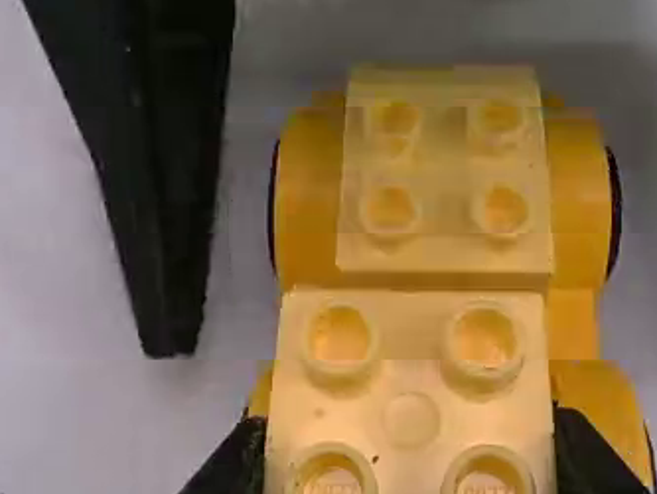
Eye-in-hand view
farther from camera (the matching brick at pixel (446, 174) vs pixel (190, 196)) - Pixel (190, 196)
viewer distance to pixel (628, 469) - 8 centimeters
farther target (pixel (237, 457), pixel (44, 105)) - Pixel (44, 105)
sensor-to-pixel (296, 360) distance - 9 centimeters
